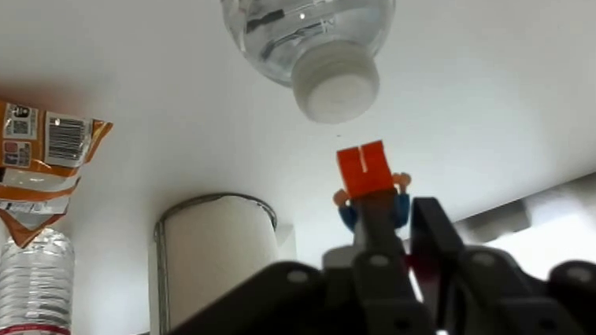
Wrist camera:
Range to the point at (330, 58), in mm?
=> The point at (330, 58) sits about 184 mm away.
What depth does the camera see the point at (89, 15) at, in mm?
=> It's about 374 mm away.
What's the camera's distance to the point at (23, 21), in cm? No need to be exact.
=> 37 cm from the camera.
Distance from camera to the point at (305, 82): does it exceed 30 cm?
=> no
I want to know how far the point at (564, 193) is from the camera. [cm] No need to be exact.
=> That's 68 cm.
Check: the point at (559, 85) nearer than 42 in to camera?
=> yes
